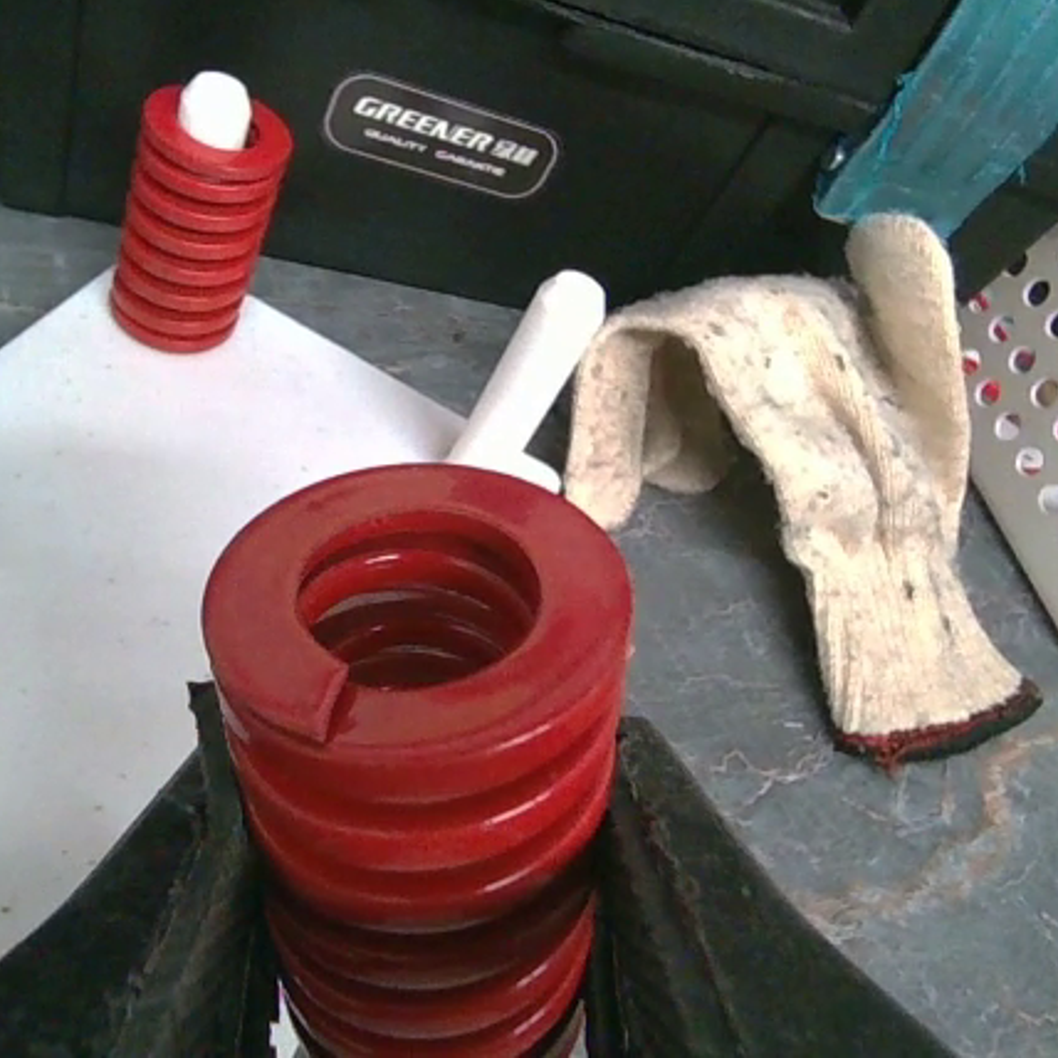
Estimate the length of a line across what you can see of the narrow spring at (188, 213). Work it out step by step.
Real size: about 3.0 cm
Edges: (127, 202), (268, 228)
Size in the image = sqrt((268 - 127)^2 + (228 - 202)^2) = 143 px
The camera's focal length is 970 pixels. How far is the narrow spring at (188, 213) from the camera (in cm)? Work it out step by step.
Distance = focal length * real size / size in the image = 970 * 3.0 / 143 = 20.3 cm
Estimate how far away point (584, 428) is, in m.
0.242
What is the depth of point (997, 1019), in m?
0.195
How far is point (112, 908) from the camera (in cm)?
6.4
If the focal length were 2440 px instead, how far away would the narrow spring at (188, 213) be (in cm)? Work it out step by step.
Distance = focal length * real size / size in the image = 2440 * 3.0 / 143 = 51.2 cm
